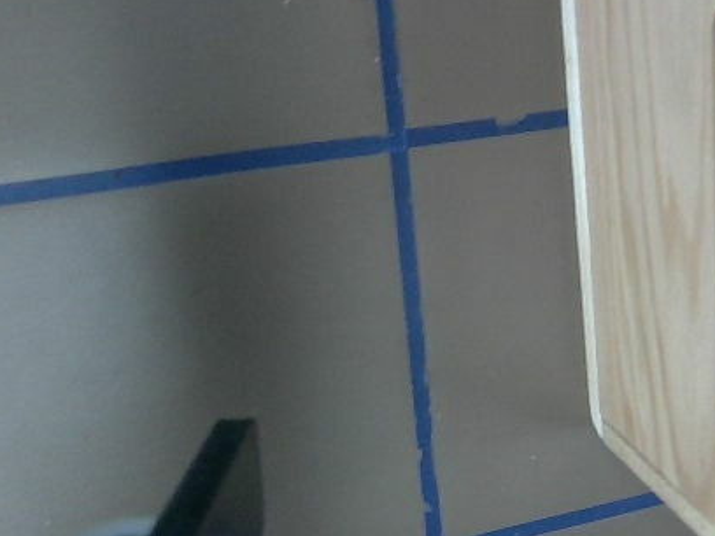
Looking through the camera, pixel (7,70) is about 39cm away.
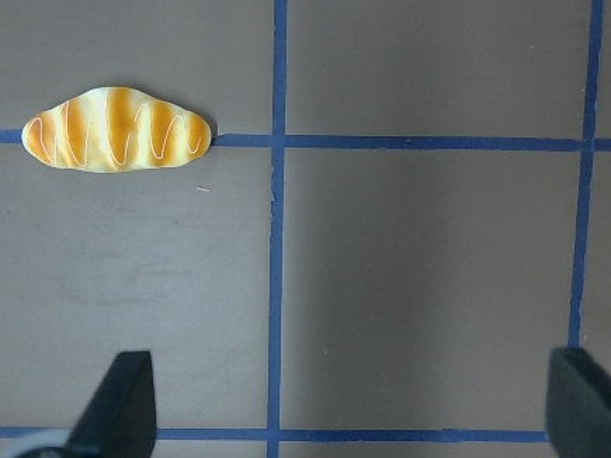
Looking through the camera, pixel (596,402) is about 12cm away.
